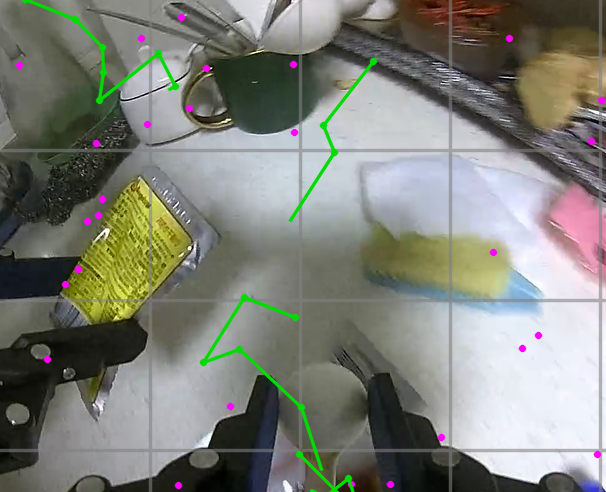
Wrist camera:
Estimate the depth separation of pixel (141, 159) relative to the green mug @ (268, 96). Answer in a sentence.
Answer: Seen from the camera, pixel (141, 159) lies further off than the green mug @ (268, 96) by about 54 mm.
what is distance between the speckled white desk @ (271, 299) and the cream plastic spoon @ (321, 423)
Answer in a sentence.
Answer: The cream plastic spoon @ (321, 423) lies at a distance from the speckled white desk @ (271, 299) of about 130 mm.
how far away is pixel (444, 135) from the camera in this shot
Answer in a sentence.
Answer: In this image, the depth of pixel (444, 135) is roughly 298 mm.
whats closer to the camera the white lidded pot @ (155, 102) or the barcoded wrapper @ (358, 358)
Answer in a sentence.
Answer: Looking at the white lidded pot @ (155, 102) and the barcoded wrapper @ (358, 358), what sits nearer the lens is the barcoded wrapper.
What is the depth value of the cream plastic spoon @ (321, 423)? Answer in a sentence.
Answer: From where the picture was taken, the cream plastic spoon @ (321, 423) is about 118 mm away.
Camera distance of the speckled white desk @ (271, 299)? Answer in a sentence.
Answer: Seen from the camera, the speckled white desk @ (271, 299) lies at a depth of 243 mm.
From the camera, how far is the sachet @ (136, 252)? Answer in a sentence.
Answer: The sachet @ (136, 252) is at a depth of 141 mm.
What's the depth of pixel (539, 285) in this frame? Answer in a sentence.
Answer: Pixel (539, 285) appears at a camera distance of 211 mm.
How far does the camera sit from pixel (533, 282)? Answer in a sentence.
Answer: From the viewpoint of this photo, pixel (533, 282) is 213 mm away.
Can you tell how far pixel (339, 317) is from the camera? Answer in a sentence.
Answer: Seen from the camera, pixel (339, 317) lies at a depth of 227 mm.
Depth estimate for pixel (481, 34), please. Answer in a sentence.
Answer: Pixel (481, 34) is at a depth of 269 mm.
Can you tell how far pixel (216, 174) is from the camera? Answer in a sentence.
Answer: Seen from the camera, pixel (216, 174) lies at a depth of 319 mm.
